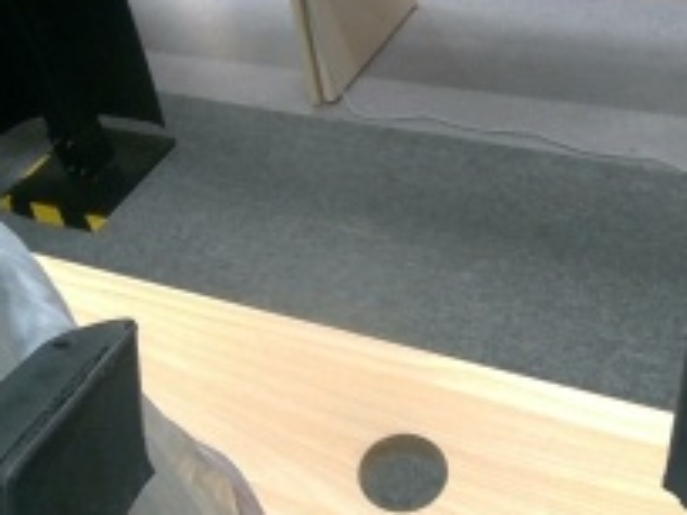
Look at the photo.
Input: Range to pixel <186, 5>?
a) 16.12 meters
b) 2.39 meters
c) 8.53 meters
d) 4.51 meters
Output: b)
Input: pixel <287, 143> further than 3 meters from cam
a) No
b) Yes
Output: a)
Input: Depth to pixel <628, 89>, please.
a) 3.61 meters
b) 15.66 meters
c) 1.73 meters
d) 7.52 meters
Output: c)
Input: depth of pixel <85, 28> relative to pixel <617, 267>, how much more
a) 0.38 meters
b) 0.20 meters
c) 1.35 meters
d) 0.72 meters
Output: b)
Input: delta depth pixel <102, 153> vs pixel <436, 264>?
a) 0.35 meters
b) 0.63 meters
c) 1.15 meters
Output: a)
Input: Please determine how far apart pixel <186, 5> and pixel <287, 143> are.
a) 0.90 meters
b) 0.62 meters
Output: a)
